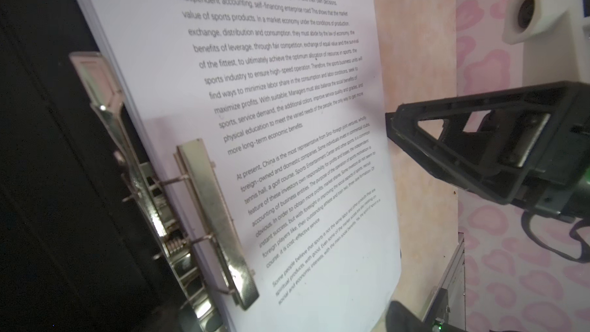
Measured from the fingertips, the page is 11.1 cm away.
